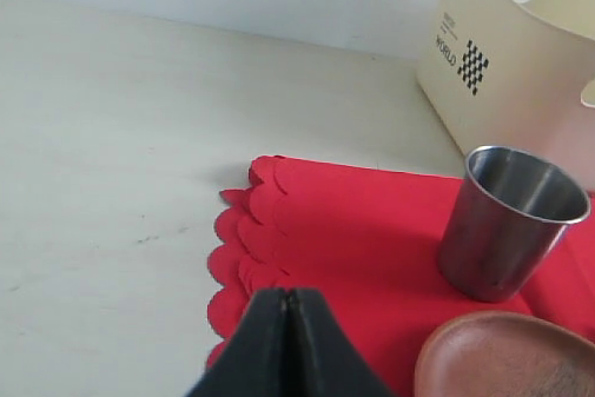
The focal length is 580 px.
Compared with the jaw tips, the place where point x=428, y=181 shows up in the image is higher.
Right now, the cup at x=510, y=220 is 0.244 meters from the gripper tips.
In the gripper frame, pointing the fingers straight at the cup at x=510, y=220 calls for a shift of 0.126 meters right and 0.067 meters down.
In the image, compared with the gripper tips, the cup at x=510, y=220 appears higher.
